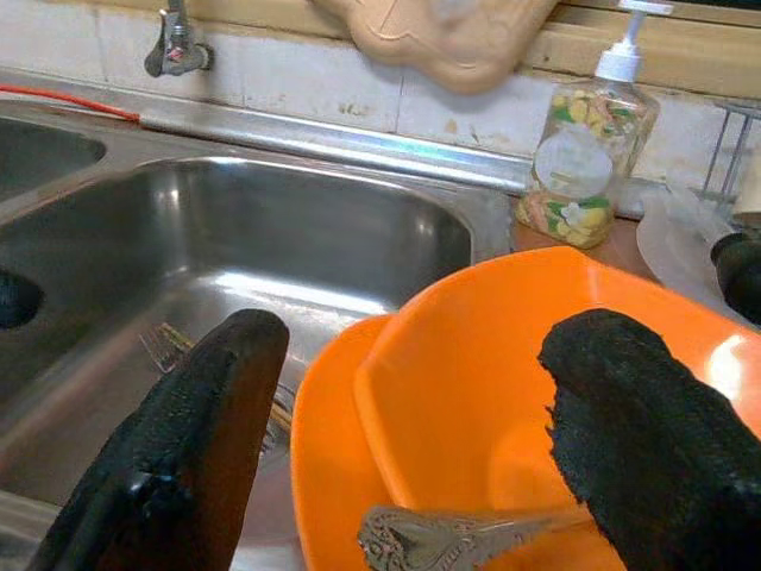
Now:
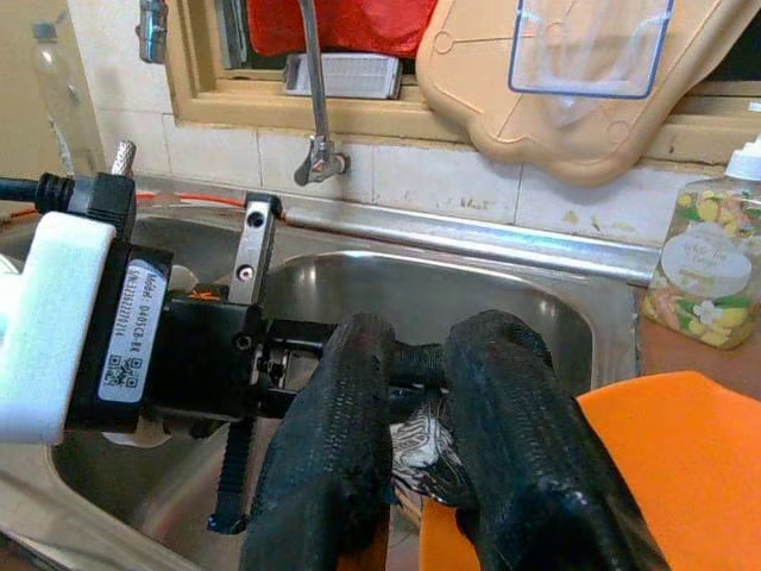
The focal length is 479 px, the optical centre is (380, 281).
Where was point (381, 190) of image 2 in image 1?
[251, 91]
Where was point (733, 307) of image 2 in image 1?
[594, 207]
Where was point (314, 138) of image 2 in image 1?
[166, 14]
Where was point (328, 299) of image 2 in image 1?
[194, 209]
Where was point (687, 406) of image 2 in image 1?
[559, 279]
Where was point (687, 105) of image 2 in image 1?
[562, 14]
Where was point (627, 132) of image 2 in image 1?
[506, 34]
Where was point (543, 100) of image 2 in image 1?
out of view
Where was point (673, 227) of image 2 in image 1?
[546, 133]
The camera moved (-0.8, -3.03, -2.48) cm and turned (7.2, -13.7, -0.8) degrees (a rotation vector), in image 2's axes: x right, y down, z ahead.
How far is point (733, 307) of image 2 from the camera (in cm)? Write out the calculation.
Same point in image 1: (594, 207)
Lens distortion: small
Without the rotation = (594, 207) rotated by (-7.2, 13.7, 0.8) degrees = (748, 266)
Shift in y = 266 - 307 = -41 px
Pixels from centre = 266 - 281 = -15 px
Depth = (focal length * move down - pixels from centre * move ahead) / shift = (479 * (-3.03) - (-15) * (-2.48)) / (-41) = (-1451.37 - 37.2) / (-41) = -1488.57 / (-41) = 36.3 cm
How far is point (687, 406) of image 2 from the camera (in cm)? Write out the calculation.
Same point in image 1: (559, 279)
Lens distortion: small
Without the rotation = (559, 279) rotated by (-7.2, 13.7, 0.8) degrees = (707, 347)
Shift in y = 347 - 406 = -59 px
Pixels from centre = 347 - 281 = 66 px
Depth = (focal length * move down - pixels from centre * move ahead) / shift = (479 * (-3.03) - 66 * (-2.48)) / (-59) = (-1451.37 - (-163.68)) / (-59) = -1287.69 / (-59) = 21.8 cm
